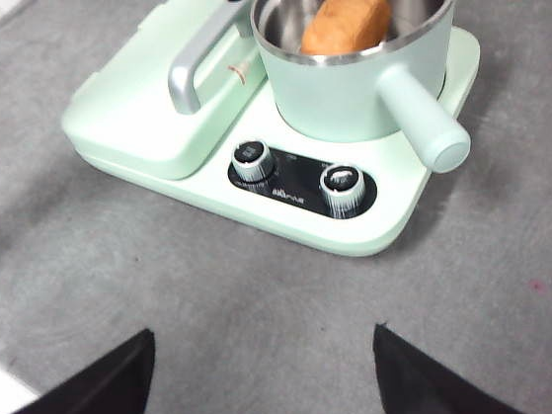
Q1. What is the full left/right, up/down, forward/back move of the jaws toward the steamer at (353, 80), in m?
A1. Right 0.065 m, up 0.060 m, forward 0.233 m.

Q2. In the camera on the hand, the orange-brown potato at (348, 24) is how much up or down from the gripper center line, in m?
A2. Up 0.099 m.

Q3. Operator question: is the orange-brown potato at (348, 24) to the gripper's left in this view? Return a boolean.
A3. False

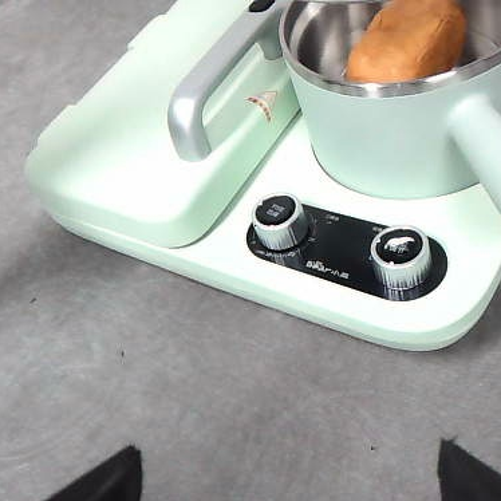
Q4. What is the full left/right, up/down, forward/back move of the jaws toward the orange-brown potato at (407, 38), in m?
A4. Right 0.067 m, up 0.096 m, forward 0.270 m.

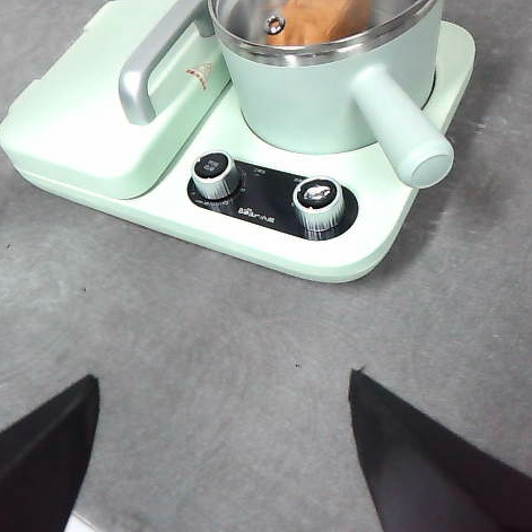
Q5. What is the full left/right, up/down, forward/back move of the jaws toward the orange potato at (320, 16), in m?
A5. Right 0.064 m, up 0.105 m, forward 0.269 m.

